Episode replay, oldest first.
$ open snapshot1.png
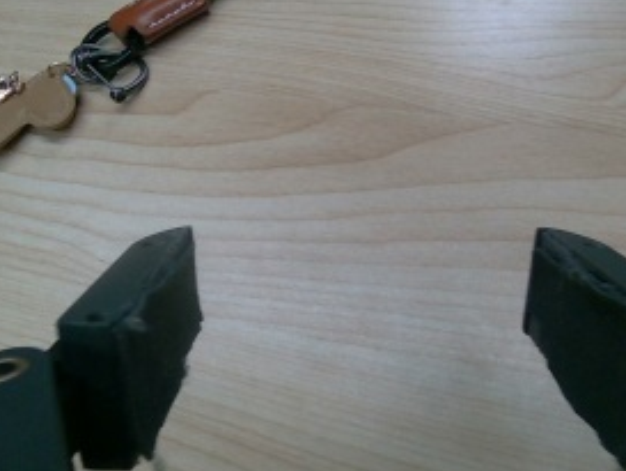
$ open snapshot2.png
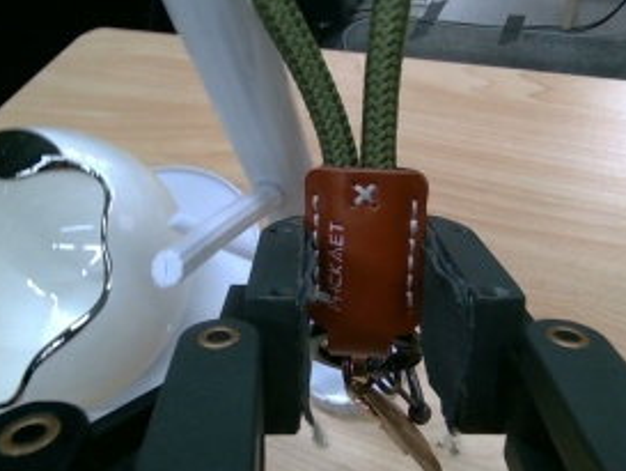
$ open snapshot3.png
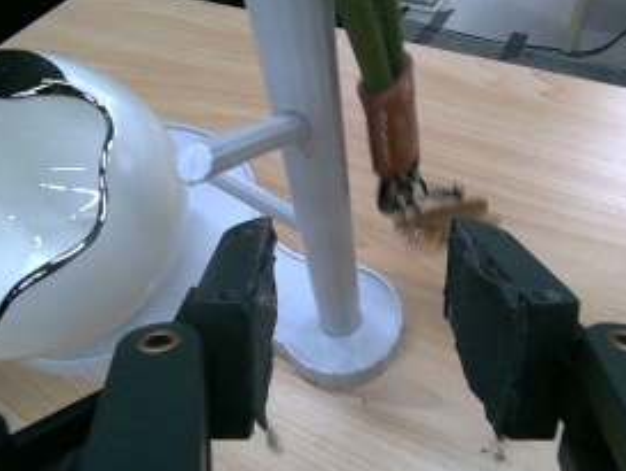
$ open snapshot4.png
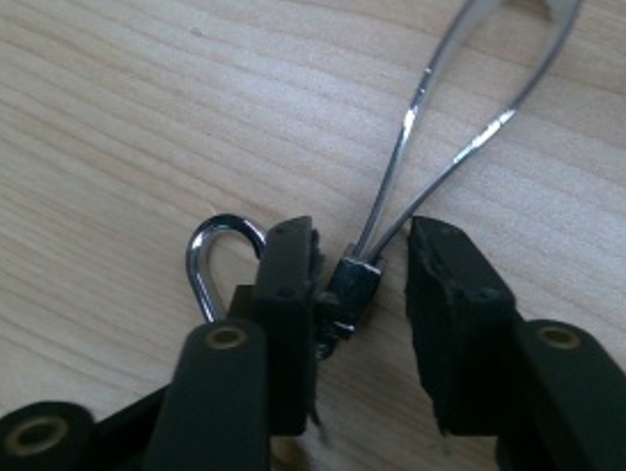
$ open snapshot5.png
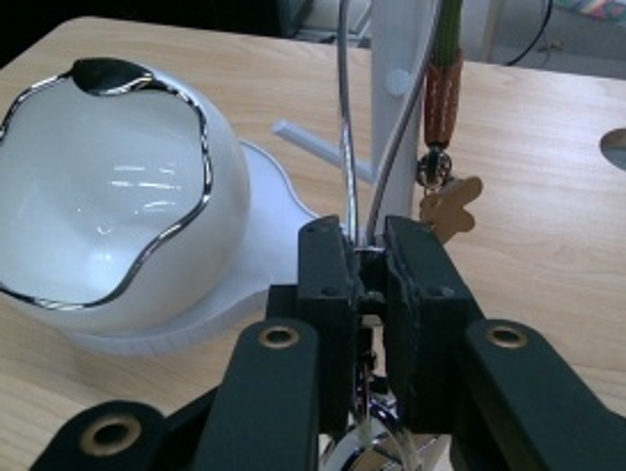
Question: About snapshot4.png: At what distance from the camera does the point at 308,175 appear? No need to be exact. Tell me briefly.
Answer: Estimated at 12 centimeters.

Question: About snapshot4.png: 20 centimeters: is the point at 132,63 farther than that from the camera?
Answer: no

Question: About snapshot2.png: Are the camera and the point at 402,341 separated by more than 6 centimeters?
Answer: yes

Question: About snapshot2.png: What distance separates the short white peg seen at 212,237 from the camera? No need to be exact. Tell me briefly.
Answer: 10 centimeters from the camera.

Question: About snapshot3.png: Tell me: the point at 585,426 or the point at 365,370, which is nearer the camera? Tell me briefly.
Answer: The point at 585,426, by the look of it.

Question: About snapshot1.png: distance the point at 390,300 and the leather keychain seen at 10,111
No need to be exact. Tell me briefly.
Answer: Close to 16 centimeters.

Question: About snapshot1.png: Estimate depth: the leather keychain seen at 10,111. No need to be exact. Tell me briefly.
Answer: About 20 centimeters.

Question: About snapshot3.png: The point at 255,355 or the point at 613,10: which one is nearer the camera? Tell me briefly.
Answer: The point at 255,355, I think.

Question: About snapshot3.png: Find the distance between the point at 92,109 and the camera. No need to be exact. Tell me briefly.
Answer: The depth is 20 centimeters.

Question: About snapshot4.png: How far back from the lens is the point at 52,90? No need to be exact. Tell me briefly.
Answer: That's 13 centimeters.

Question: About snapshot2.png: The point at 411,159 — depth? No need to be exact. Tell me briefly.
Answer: Estimated at 32 centimeters.

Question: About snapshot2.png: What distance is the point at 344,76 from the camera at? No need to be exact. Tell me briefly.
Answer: Looks like 38 centimeters.

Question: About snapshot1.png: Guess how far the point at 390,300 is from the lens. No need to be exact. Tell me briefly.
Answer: About 15 centimeters.

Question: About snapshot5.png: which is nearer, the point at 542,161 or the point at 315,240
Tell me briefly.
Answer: It looks like the point at 315,240 is nearer.

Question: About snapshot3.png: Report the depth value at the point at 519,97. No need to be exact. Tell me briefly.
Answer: Maybe 33 centimeters.

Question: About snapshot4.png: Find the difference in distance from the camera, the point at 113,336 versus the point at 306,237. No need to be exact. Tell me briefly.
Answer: The point at 113,336 is farther by 3 centimeters.

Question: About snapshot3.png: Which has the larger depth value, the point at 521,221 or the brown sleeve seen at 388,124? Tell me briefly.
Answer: The point at 521,221 is the farther one.

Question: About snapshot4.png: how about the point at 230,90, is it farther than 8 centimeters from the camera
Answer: yes

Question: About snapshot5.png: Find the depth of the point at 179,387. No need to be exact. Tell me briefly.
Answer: Estimated at 26 centimeters.

